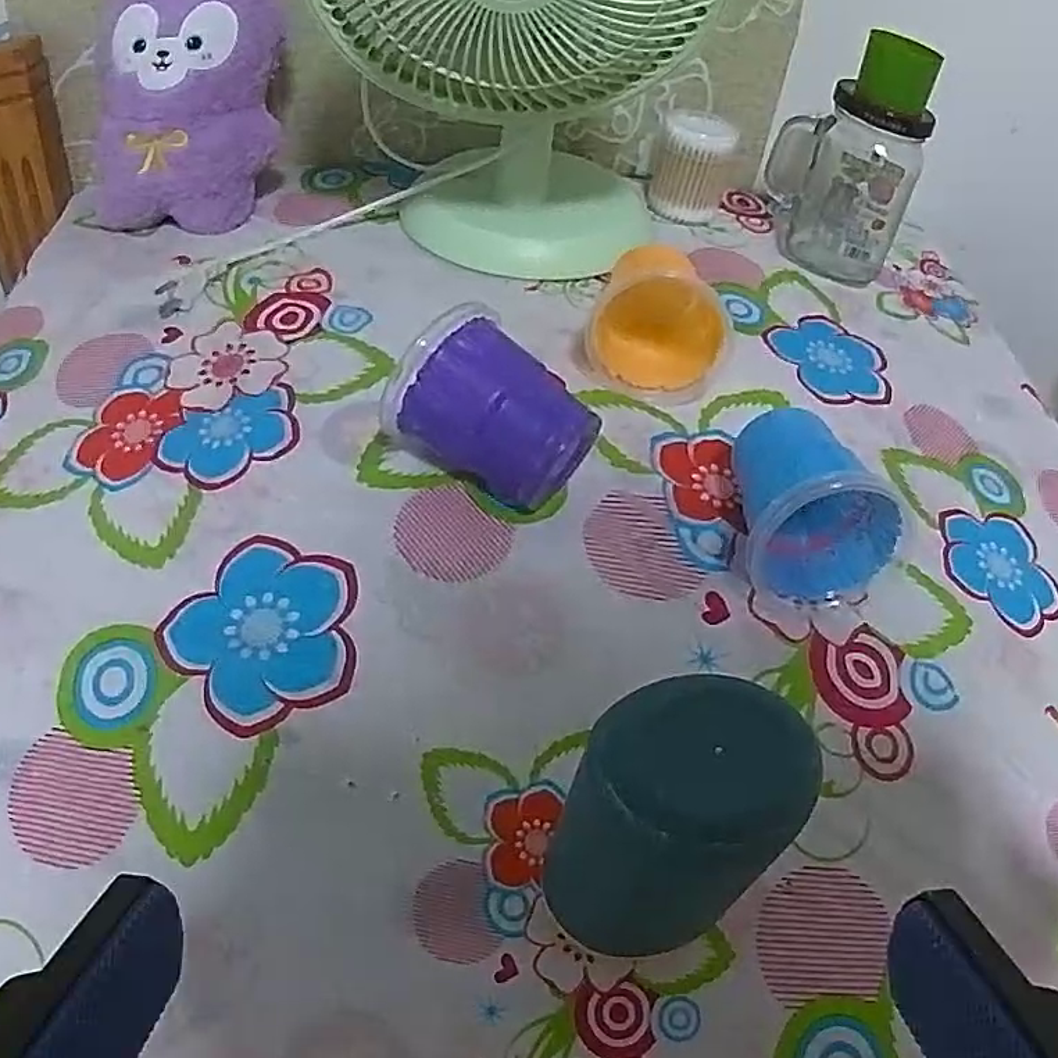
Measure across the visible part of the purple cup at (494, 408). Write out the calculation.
True size ≈ 6.6 cm
Opposite edges: (443, 469), (538, 358)
Size in pixels = √((538 - 443)² + (469 - 358)²) = 146 px
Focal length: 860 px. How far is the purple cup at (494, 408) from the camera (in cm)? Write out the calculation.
Depth = focal length · true size / size in pixels = 860 · 6.6 / 146 = 38.9 cm
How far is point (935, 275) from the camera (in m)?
0.598
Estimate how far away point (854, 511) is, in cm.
38.6
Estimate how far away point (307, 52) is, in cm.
50.4
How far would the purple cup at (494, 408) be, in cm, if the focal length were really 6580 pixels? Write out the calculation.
Depth = focal length · true size / size in pixels = 6580 · 6.6 / 146 = 297.5 cm
